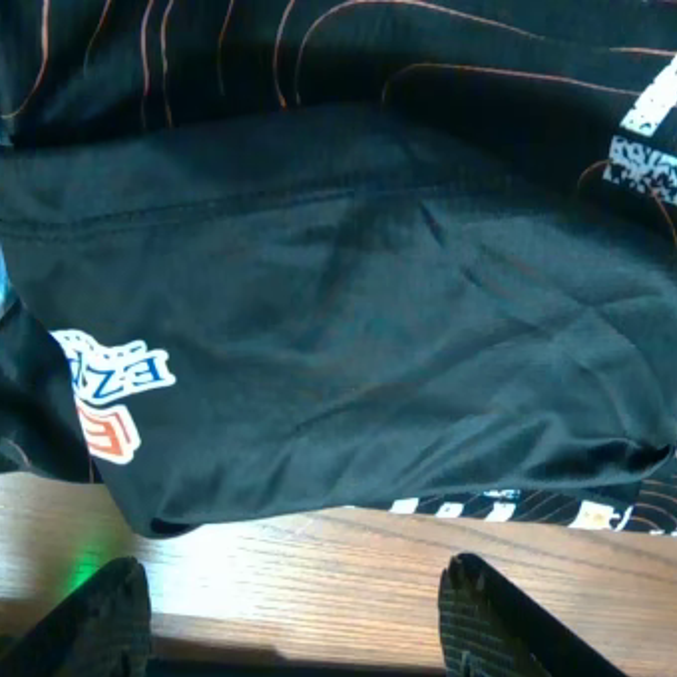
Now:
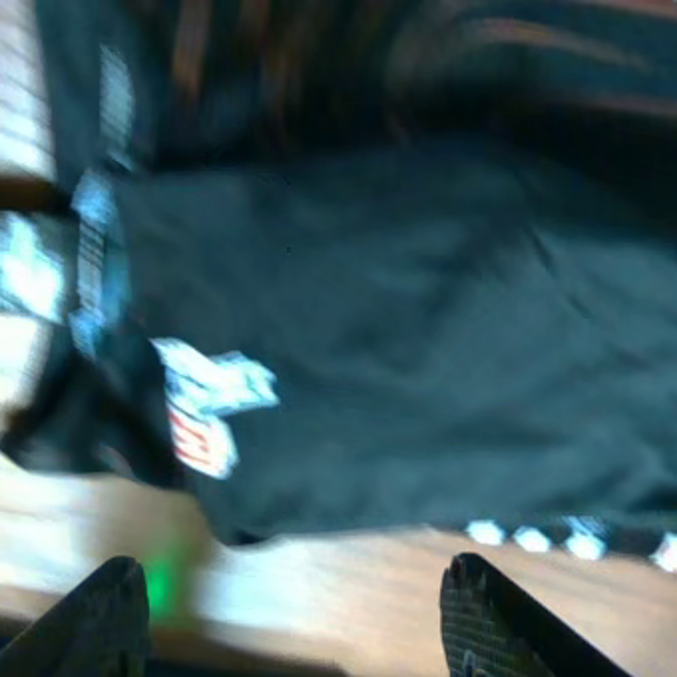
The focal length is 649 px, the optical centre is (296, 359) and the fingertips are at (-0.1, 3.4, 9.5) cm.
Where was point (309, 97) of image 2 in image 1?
[177, 63]
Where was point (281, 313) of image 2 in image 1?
[173, 292]
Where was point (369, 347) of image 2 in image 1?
[266, 324]
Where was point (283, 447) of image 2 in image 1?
[190, 430]
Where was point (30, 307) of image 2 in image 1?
out of view
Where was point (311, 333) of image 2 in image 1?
[206, 312]
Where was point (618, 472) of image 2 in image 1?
[524, 439]
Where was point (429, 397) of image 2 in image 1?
[333, 373]
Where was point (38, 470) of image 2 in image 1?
out of view
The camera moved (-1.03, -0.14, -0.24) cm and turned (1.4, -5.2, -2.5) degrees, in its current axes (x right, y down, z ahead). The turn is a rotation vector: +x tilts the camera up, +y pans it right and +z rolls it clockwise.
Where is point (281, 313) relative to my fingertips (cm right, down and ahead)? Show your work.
Match in image 1: (173, 292)
Lens distortion: small
Corrected for the turn = (173, 292) rotated by (-1.4, 5.2, 2.5) degrees = (236, 305)
Shift in x = 236 - 281 = -45 px
Pixels from centre = 236 - 296 = -60 px
Depth = (focal length × move right - pixels from centre × move ahead) / shift = (649 × (-1.03) - (-60) × (-0.24)) / (-45) = (-668.47 - 14.4) / (-45) = -682.87 / (-45) = 15.2 cm
Right of the camera = (x - centre x) × depth / focal length = (281 - 296) × 15.2 / 649 = -0.4 cm
Down from the camera = (y - centre y) × depth / focal length = (313 - 359) × 15.2 / 649 = -1.1 cm
Offset = (right, down, depth) - fingertips = (-0.4, -1.1, 15.2) - (-0.1, 3.4, 9.5) = (-0.3, -4.5, 5.7) cm
Would closing now pinch that exact spot? no
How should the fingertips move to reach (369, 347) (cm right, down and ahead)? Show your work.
Match in image 1: (266, 324)
Lens distortion: small
Corrected for the turn = (266, 324) rotated by (-1.4, 5.2, 2.5) degrees = (326, 340)
Shift in x = 326 - 369 = -43 px
Pixels from centre = 326 - 296 = 30 px
Depth = (focal length × move right - pixels from centre × move ahead) / shift = (649 × (-1.03) - 30 × (-0.24)) / (-43) = (-668.47 - (-7.2)) / (-43) = -661.27 / (-43) = 15.4 cm
Right of the camera = (x - centre x) × depth / focal length = (369 - 296) × 15.4 / 649 = 1.7 cm
Down from the camera = (y - centre y) × depth / focal length = (347 - 359) × 15.4 / 649 = -0.3 cm
Offset = (right, down, depth) - fingertips = (1.7, -0.3, 15.4) - (-0.1, 3.4, 9.5) = (1.8, -3.7, 5.9) cm
Would closing now pinch that exact spot? no
